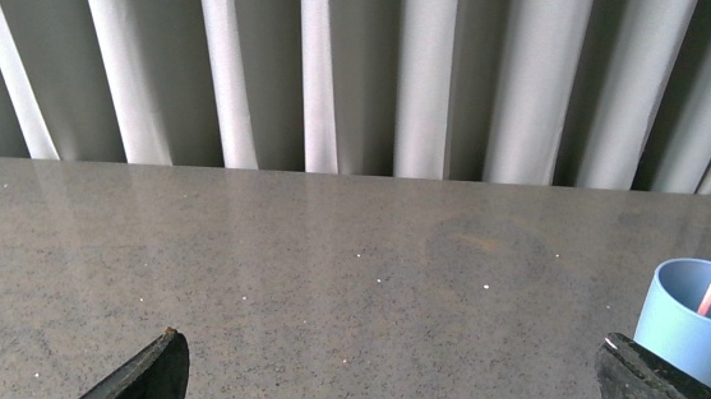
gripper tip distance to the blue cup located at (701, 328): 322 mm
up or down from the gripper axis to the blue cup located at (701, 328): down
